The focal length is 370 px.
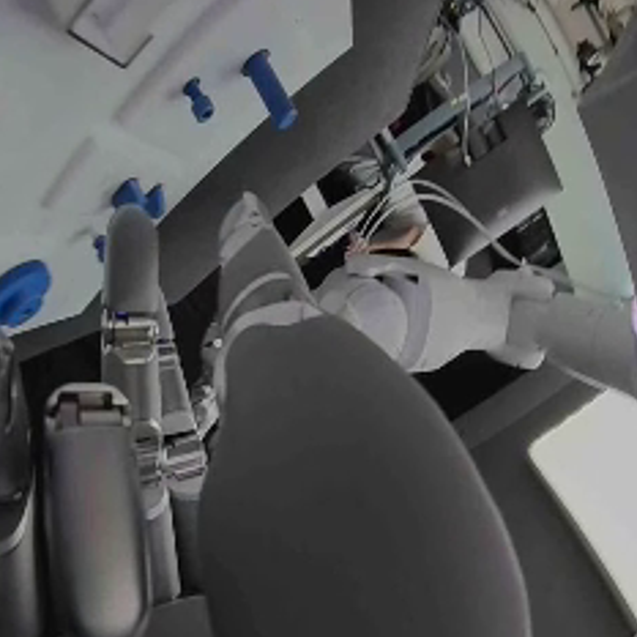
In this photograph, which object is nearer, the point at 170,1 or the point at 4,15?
the point at 4,15

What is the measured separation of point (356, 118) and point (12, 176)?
0.489m

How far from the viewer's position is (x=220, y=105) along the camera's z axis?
0.251 meters

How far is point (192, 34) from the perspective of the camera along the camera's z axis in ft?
0.563

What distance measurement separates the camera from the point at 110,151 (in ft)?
0.659

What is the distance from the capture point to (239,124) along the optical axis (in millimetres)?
305

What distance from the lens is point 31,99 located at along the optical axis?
0.124 meters

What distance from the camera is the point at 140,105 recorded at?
0.186 metres

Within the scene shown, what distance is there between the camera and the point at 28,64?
0.109 m

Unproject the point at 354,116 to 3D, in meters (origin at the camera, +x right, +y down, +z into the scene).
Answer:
(0.059, -0.237, 0.522)

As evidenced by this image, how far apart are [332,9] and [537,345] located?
0.424m

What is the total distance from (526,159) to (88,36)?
5.328 feet

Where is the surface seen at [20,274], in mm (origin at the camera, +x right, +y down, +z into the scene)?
(-213, -32, 209)

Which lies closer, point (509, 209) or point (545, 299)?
point (545, 299)

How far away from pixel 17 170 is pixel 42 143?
1.9cm

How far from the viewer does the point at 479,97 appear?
1320 mm

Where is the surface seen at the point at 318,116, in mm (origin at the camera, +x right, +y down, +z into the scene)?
(6, -199, 437)

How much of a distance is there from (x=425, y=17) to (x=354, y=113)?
16.7 centimetres

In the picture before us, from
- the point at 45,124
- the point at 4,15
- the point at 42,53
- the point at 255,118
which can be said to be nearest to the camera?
the point at 4,15

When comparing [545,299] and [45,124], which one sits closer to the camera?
[45,124]

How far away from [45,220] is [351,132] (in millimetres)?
495

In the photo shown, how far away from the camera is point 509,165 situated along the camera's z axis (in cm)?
138.9

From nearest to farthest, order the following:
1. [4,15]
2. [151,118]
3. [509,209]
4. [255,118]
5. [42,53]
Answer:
[4,15], [42,53], [151,118], [255,118], [509,209]
